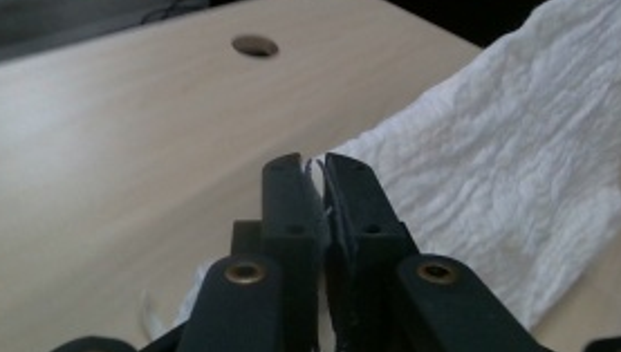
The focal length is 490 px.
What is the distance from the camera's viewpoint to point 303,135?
0.397 m

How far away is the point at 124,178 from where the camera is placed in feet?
1.041

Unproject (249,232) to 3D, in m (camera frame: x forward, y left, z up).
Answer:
(0.089, 0.011, -0.010)

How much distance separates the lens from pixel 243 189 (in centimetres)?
33.7

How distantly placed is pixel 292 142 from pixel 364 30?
24.6cm

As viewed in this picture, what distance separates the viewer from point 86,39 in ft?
5.067

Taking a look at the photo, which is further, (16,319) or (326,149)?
(326,149)

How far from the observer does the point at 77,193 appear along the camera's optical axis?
29.8 cm

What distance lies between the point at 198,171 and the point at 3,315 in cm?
15.0

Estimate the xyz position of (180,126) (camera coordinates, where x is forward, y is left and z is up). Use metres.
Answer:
(0.371, 0.102, 0.039)

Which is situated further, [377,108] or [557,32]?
[377,108]

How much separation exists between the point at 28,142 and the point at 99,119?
0.177 feet

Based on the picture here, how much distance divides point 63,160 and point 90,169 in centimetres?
2.0

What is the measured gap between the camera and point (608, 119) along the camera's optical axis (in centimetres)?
26.4

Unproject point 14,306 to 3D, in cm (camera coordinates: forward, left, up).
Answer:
(23.7, 15.2, -6.7)

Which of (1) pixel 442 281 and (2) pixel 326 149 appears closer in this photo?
(1) pixel 442 281

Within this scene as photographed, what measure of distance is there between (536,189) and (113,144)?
10.58 inches

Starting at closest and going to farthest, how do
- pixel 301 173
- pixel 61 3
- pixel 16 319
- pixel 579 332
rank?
pixel 301 173
pixel 16 319
pixel 579 332
pixel 61 3

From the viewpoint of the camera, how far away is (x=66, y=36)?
154.1 cm

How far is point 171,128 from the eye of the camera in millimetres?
365

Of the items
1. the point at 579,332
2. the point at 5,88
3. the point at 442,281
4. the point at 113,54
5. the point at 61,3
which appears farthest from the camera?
the point at 61,3

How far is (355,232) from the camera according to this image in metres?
0.079

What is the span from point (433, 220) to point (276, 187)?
0.112 metres
